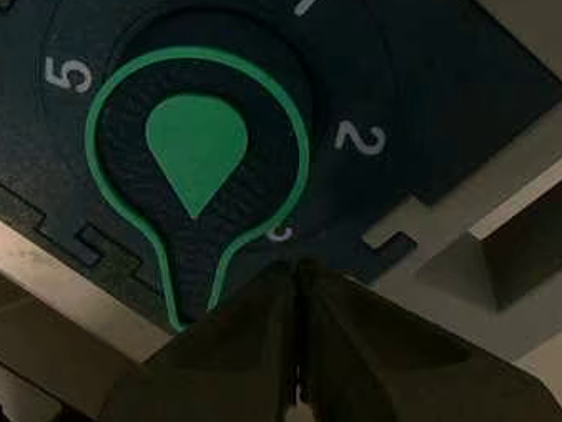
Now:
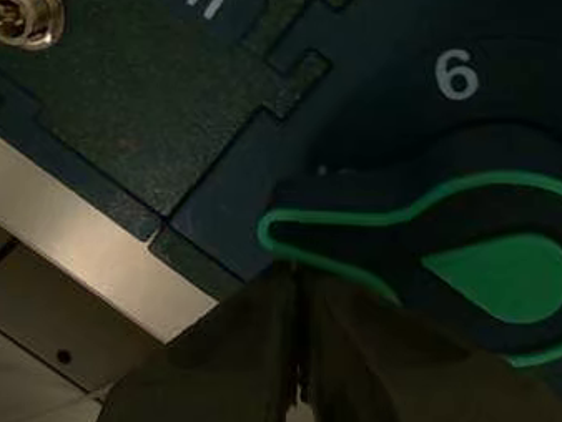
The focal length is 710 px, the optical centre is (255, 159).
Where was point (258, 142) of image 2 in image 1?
out of view
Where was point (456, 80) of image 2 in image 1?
out of view
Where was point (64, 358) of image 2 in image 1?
out of view
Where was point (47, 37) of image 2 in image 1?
out of view
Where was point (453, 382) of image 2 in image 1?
on the gripper
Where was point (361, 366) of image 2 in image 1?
on the gripper
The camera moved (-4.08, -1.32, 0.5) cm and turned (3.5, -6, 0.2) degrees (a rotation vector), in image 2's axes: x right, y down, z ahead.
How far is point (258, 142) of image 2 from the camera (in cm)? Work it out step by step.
Match in image 1: out of view, so can't triangulate
Estimated depth ~ 14.7 cm
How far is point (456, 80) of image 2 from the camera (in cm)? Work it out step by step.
Match in image 1: out of view, so can't triangulate
Estimated depth ~ 13.2 cm
